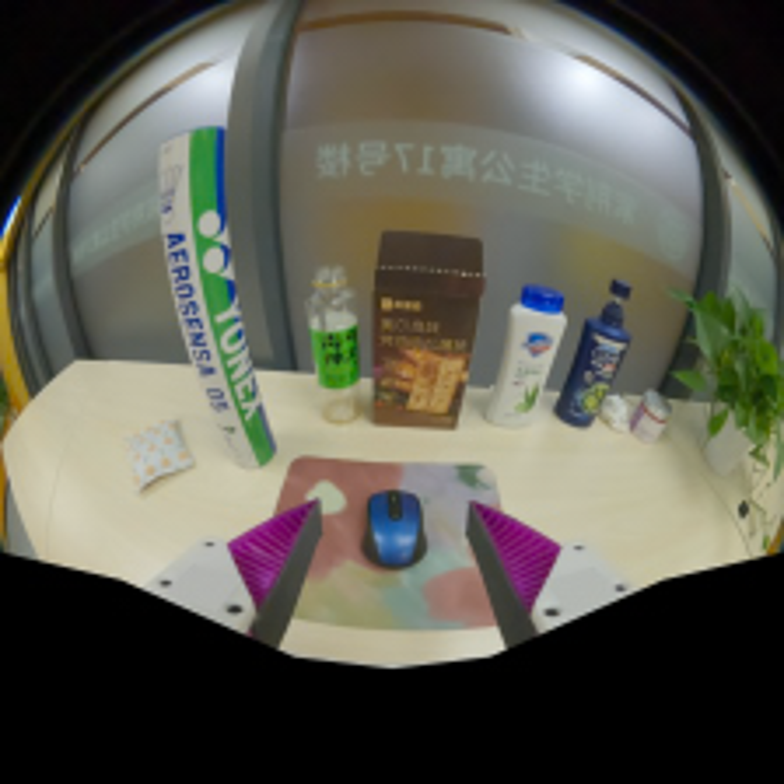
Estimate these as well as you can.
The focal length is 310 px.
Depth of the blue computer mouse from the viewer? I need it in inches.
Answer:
10.2
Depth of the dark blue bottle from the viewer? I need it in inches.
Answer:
13.2
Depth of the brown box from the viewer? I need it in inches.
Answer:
12.1
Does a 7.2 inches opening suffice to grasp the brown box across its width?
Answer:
Yes
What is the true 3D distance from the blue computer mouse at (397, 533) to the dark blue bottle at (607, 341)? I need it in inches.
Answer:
14.1
